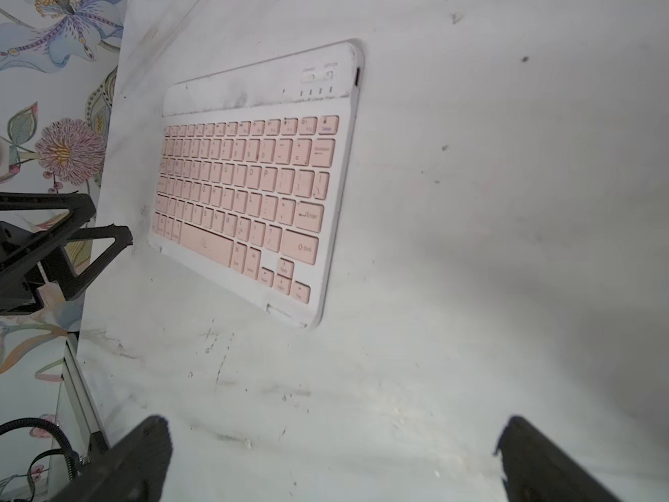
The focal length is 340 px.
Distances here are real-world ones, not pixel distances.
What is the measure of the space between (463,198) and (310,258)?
0.090 meters

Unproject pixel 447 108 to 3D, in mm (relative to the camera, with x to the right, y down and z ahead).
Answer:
(49, -58, 147)

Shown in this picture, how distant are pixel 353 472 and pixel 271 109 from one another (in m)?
0.207

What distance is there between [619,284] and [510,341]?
38mm

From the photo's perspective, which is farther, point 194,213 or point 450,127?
point 194,213

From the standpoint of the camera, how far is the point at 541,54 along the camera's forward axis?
0.404 feet

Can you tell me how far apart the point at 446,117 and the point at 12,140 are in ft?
1.922

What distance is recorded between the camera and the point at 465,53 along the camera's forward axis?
0.466 ft

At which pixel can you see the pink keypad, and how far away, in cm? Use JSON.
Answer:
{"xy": [250, 185], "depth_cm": 23.9}

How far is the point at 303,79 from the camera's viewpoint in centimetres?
20.6

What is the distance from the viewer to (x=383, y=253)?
0.165 meters

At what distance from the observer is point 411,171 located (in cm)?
15.7

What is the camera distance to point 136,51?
40.8 centimetres

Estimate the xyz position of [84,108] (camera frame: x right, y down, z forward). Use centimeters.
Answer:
(-37.2, -19.8, 50.2)

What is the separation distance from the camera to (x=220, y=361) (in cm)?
25.6

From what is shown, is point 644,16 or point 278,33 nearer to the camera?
point 644,16

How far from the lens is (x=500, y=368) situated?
128 millimetres
